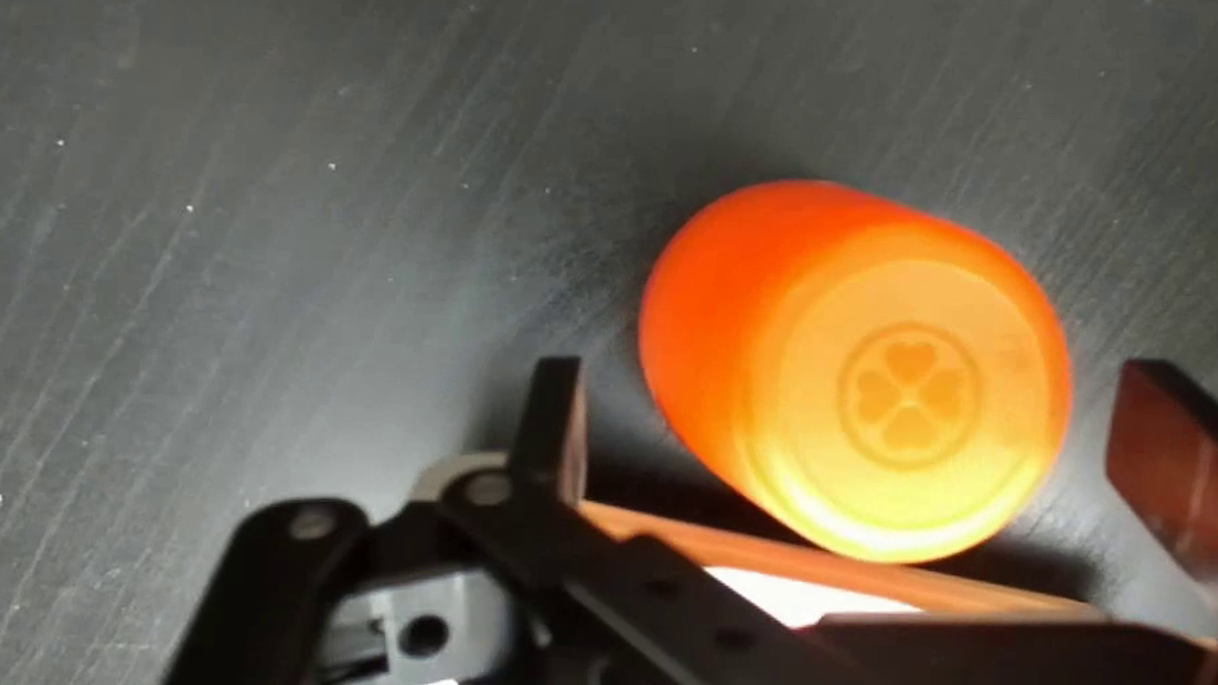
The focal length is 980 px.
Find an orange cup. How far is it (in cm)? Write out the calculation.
Position in the image: (857, 357)
Opposite edges: (757, 504), (952, 224)
Size in pixels = sqrt((952 - 757)^2 + (504 - 224)^2) = 341 px
Real size ≈ 5.6 cm
Depth = focal length * real size / size in pixels = 980 * 5.6 / 341 = 16.1 cm
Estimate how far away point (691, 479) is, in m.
0.266
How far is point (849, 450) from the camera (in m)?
0.159
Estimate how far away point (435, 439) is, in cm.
25.9
